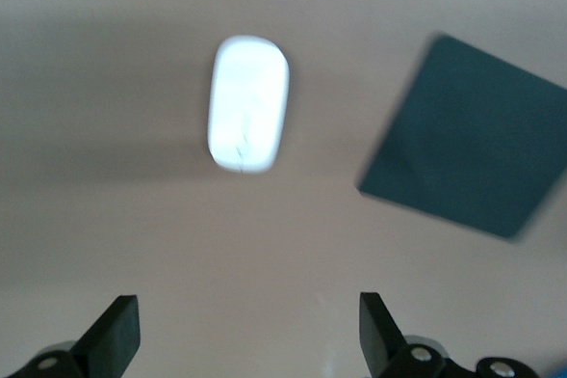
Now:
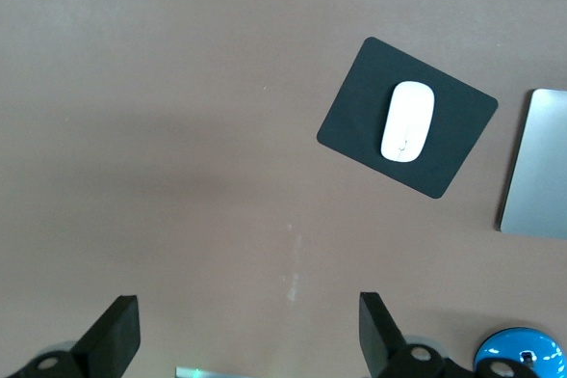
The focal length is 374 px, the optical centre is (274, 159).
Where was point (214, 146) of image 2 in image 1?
[207, 218]
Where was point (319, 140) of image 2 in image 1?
[364, 192]
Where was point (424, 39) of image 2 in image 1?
[523, 31]
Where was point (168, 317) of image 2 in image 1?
out of view
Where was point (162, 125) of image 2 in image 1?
[121, 200]
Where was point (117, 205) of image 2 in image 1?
[74, 311]
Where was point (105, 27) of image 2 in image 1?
out of view
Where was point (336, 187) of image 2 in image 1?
[387, 247]
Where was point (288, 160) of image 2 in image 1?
[319, 223]
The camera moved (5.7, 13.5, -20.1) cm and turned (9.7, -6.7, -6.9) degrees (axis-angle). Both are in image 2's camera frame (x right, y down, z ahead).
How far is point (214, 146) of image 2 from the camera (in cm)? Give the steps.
In image 1: (207, 218)
Lens distortion: small
Without the rotation = (207, 218) rotated by (-9.7, 6.7, 6.9) degrees = (239, 278)
Parallax in y = 278 − 146 = 132 px
Pixels from centre = 278 − 159 = 119 px
Depth = (focal length × move down − pixels from centre × move ahead) ÷ parallax = (374 × 13.5 − 119 × (-20.1)) ÷ 132 = (5049 − (-2391.9)) ÷ 132 = 7440.9 ÷ 132 = 56.4 cm
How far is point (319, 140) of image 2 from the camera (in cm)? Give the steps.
In image 1: (364, 192)
Lens distortion: small
Without the rotation = (364, 192) rotated by (-9.7, 6.7, 6.9) degrees = (407, 274)
Parallax in y = 274 − 140 = 134 px
Pixels from centre = 274 − 159 = 115 px
Depth = (focal length × move down − pixels from centre × move ahead) ÷ parallax = (374 × 13.5 − 115 × (-20.1)) ÷ 134 = (5049 − (-2311.5)) ÷ 134 = 7360.5 ÷ 134 = 54.9 cm
